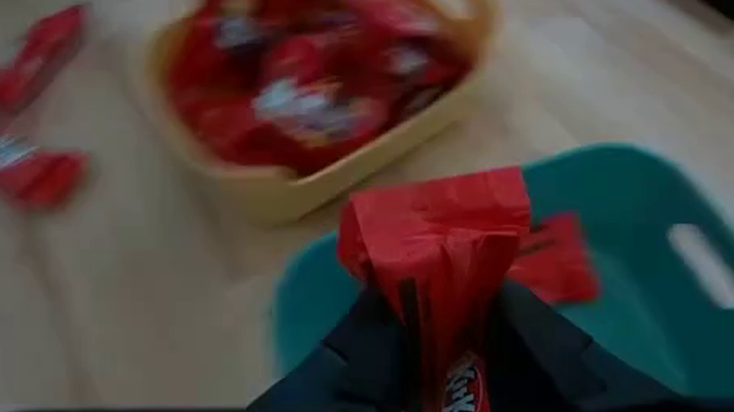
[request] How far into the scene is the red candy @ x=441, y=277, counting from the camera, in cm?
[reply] 8.6cm
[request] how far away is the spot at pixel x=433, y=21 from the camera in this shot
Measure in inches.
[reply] 9.4in
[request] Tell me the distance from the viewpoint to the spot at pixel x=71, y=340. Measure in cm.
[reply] 23.4cm
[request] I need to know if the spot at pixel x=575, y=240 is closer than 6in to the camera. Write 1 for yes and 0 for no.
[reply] 0
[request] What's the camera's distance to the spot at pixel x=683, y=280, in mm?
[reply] 193mm
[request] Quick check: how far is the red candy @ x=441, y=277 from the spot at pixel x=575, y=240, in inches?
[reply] 6.0in
